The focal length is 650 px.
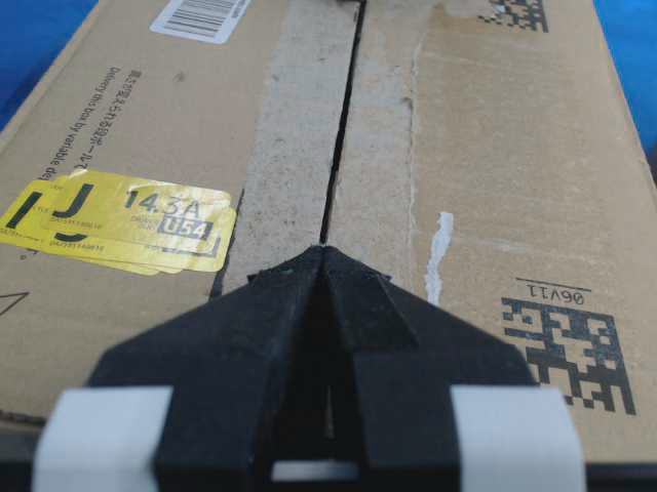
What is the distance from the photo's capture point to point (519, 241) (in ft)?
0.537

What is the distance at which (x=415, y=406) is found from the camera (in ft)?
0.225

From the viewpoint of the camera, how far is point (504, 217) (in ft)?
0.583

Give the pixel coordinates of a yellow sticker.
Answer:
(124, 222)

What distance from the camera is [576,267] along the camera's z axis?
0.159m
